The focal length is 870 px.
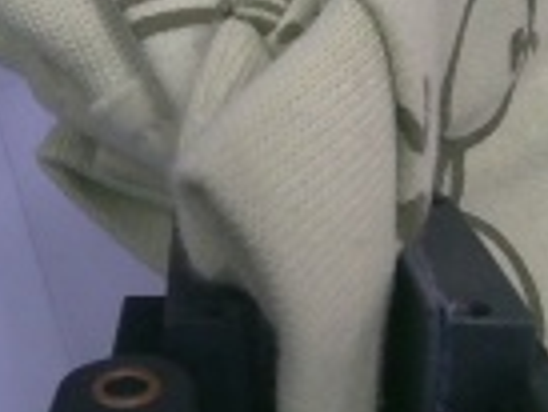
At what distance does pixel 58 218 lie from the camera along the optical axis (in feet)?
0.799

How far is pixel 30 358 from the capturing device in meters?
0.224

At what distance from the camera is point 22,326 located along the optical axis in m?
0.228

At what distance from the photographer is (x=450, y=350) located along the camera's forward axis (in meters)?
0.075

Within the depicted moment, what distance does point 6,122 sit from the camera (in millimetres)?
259

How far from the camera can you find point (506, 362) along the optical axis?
7.6 centimetres
